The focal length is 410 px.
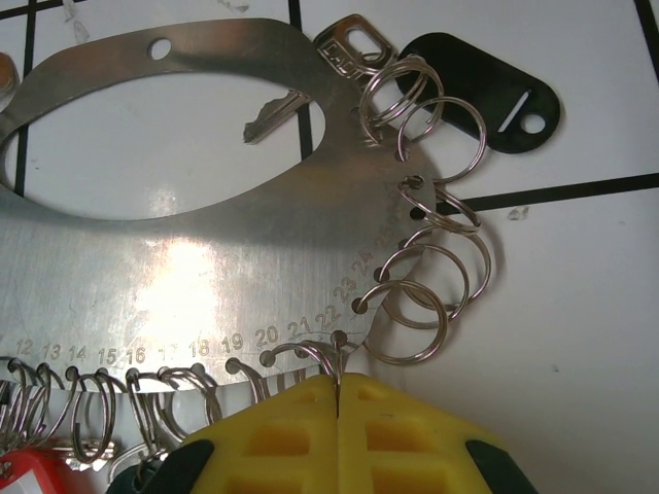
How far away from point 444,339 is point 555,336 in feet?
0.090

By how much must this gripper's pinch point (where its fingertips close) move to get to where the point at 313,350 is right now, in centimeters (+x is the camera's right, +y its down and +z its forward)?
(-0.6, -0.9, 1.2)

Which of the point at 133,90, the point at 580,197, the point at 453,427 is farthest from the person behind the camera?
the point at 133,90

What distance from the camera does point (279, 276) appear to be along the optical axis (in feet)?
0.370

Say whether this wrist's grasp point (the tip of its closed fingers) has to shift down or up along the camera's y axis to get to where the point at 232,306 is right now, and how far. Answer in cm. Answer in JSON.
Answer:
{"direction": "up", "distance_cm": 1.9}

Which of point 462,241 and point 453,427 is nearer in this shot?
point 453,427

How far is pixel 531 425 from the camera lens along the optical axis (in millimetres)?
99

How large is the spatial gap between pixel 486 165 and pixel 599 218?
1.26 inches

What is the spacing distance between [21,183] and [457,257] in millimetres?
145

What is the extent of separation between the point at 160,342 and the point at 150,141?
2.55 inches

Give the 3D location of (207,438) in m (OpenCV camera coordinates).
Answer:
(-0.020, 0.030, 0.065)

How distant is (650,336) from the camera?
0.098 metres

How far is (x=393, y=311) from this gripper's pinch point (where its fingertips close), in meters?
0.029

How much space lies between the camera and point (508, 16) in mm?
120

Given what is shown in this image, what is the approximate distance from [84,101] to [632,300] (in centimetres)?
17.7

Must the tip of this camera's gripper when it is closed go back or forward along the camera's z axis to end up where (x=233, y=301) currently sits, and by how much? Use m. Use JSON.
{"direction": "forward", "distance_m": 0.021}

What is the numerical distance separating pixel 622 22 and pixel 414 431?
4.97 inches

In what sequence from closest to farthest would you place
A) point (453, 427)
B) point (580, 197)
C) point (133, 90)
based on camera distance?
point (453, 427) < point (580, 197) < point (133, 90)

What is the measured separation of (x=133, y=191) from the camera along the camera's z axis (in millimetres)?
130

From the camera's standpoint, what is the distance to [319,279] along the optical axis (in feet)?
0.362

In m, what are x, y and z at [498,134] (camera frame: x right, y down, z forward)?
(0.047, -0.033, 0.113)

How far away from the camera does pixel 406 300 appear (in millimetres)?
109

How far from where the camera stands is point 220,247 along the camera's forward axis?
0.118 meters

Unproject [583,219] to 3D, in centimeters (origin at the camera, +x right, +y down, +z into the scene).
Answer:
(6.7, -0.8, 10.6)

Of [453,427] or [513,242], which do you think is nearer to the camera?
[453,427]

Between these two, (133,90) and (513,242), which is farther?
(133,90)

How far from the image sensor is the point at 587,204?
0.349 feet
